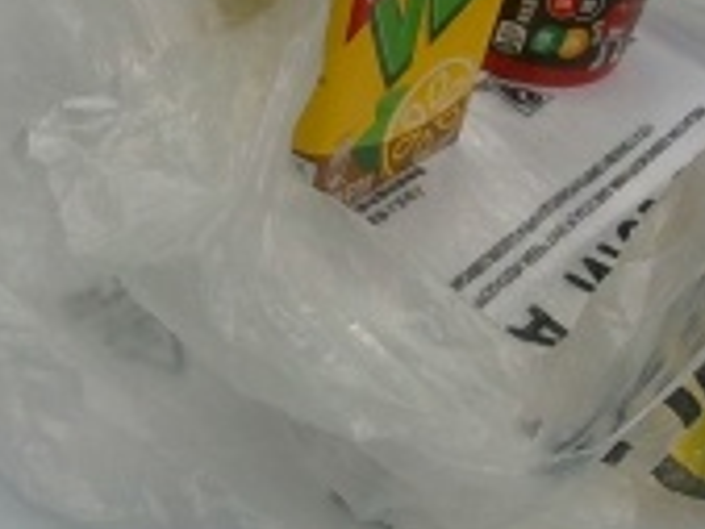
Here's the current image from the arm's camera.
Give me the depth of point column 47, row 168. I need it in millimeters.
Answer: It's roughly 126mm from the lens.
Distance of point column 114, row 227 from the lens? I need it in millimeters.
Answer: The depth is 125mm.
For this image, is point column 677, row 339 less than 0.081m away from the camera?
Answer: No.
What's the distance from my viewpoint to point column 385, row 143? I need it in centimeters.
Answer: About 22.0cm.
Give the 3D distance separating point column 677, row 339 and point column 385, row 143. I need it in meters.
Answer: It comes to 0.092m.
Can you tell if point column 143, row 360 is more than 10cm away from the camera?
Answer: Yes.
